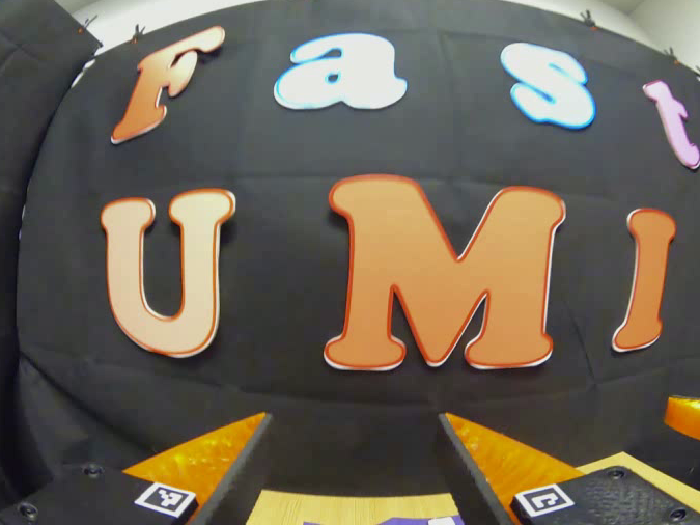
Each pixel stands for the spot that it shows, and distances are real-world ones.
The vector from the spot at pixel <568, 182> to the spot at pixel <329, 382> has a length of 58.2 cm.
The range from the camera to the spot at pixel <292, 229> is 53.0 cm.
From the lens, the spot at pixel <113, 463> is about 56.2 cm away.
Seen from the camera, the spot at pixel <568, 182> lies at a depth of 48.5 cm.
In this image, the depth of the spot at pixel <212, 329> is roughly 53.9 cm.
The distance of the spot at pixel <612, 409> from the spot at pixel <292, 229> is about 75.5 cm.
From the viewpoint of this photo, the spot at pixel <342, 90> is 53.6 cm away.
